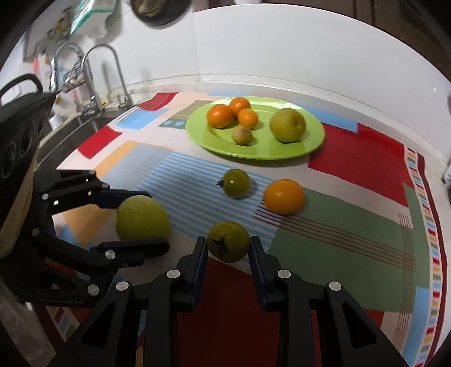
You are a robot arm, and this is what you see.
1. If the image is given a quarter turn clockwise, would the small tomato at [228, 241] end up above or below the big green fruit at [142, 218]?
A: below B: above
A
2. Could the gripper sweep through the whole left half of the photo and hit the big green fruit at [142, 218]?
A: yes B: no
A
